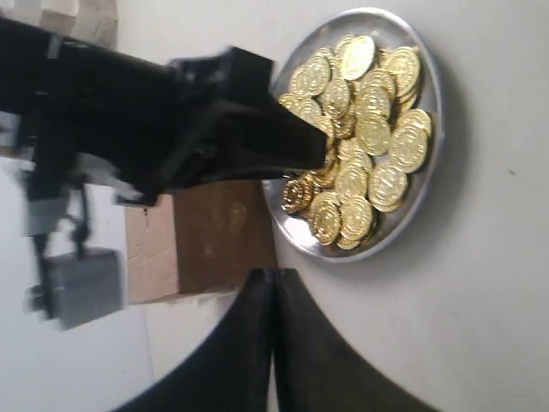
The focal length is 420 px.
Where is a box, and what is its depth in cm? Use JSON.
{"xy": [197, 244], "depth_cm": 37.7}
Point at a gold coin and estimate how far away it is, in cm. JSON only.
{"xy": [408, 141], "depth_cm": 29.2}
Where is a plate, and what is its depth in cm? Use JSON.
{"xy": [391, 33], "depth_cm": 31.0}
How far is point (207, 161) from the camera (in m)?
0.236
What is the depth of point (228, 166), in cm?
24.4
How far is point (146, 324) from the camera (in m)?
0.707
